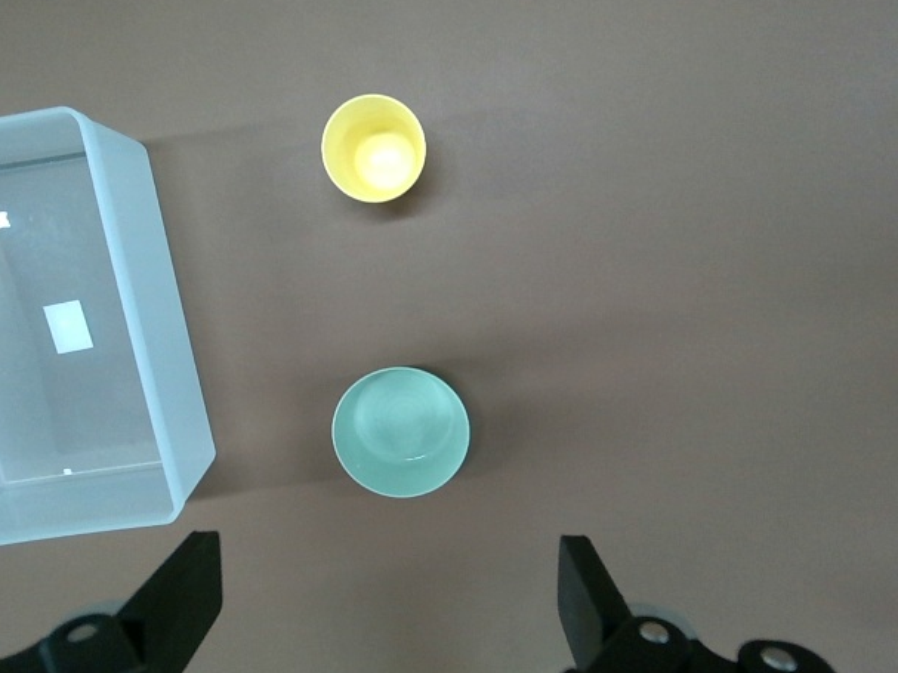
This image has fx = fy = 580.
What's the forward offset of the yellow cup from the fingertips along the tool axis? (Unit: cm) 32.2
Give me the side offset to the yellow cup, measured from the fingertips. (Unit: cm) 3.6 left
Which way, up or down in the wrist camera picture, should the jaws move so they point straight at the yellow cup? up
